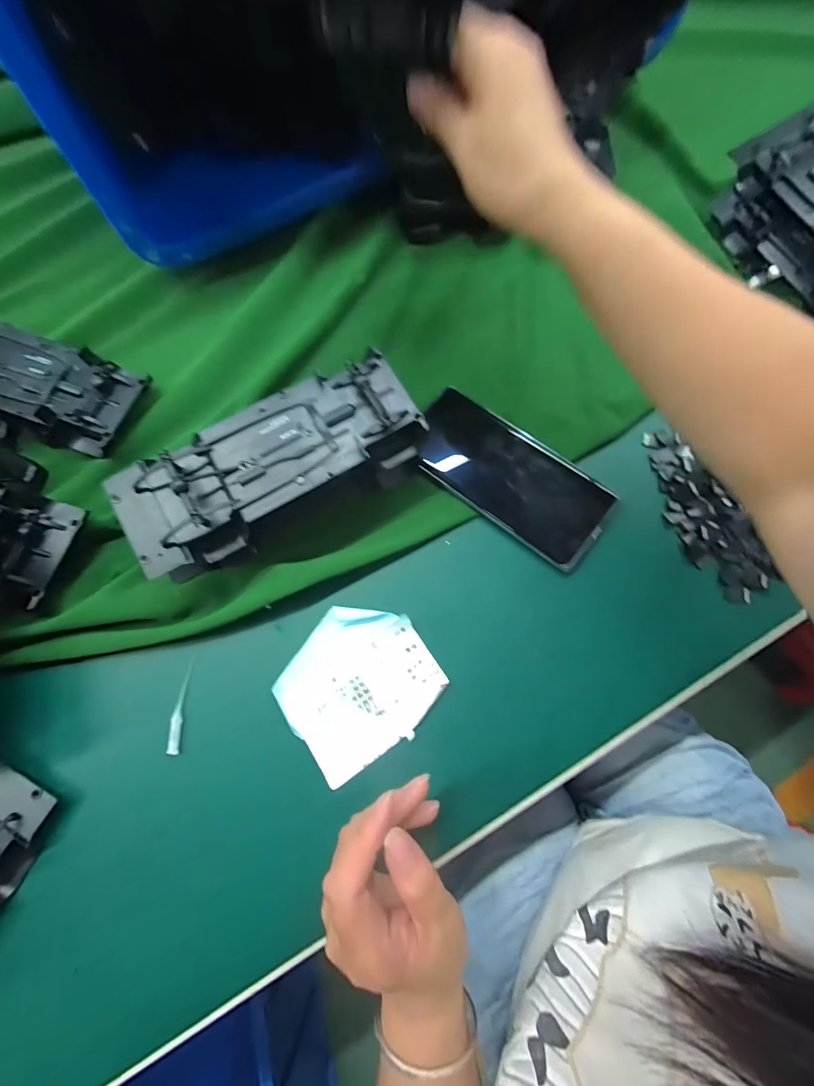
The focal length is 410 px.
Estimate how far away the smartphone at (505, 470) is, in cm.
31.1
